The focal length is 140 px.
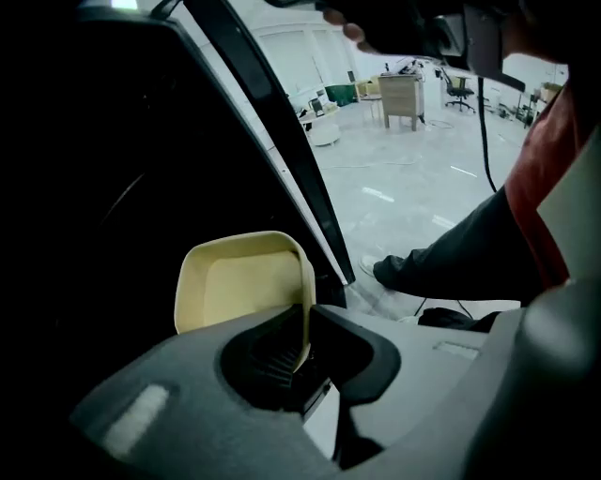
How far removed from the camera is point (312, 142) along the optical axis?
1.964 m

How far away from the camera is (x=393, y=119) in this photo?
170.6 centimetres

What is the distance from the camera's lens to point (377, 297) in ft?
2.244

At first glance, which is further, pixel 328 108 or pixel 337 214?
pixel 328 108

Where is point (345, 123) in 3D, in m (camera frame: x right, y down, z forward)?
(0.809, -2.177, 2.177)

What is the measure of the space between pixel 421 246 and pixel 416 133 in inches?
69.45

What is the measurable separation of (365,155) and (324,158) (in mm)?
515

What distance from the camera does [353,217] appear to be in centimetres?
102.4

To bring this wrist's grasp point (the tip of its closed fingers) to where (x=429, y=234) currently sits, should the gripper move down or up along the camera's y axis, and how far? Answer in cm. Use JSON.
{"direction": "up", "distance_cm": 7.7}

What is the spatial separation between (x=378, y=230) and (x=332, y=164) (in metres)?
1.035

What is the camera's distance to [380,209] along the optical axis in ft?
3.177

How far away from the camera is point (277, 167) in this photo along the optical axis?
205 mm

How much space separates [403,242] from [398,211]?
260 mm

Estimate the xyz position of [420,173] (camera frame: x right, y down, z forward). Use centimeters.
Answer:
(105.7, -58.1, 98.9)

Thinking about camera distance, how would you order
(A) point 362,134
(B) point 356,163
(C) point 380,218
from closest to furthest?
1. (C) point 380,218
2. (B) point 356,163
3. (A) point 362,134

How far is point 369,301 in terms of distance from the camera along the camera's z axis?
2.266 feet

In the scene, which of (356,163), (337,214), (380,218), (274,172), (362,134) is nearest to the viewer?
(274,172)

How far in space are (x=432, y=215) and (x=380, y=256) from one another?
0.508 meters

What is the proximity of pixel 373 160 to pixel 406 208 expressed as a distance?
742 millimetres

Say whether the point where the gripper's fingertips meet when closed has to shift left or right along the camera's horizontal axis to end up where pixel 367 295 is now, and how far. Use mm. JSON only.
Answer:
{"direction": "right", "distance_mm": 353}

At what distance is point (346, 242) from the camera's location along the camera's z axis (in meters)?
0.942

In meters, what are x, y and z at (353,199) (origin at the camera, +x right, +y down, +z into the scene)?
(0.429, -0.329, 1.122)

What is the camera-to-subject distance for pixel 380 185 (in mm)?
1091

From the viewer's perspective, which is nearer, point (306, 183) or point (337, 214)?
point (306, 183)

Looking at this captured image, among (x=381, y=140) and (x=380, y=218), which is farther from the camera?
(x=381, y=140)

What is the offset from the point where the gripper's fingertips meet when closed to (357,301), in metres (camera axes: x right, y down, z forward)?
(0.296, 0.295, 0.606)

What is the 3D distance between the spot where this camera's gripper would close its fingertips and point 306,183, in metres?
0.199
